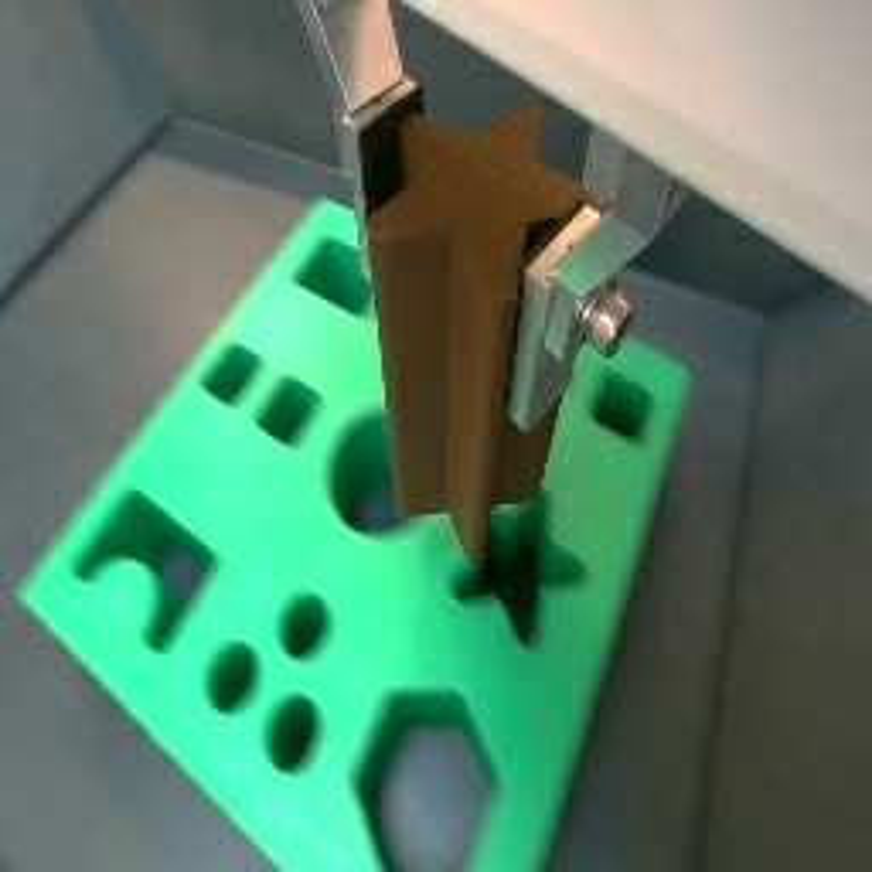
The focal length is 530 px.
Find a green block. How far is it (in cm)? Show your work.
Location: (219, 584)
Edges: (126, 453), (600, 670)
Apparent size = √((600 − 126)² + (670 − 453)²) = 521 px
True size ≈ 23.6 cm
Depth = focal length × true size / apparent size = 530 × 23.6 / 521 = 24.0 cm
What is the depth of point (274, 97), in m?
0.427
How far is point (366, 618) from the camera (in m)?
0.223
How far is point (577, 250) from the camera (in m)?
0.107
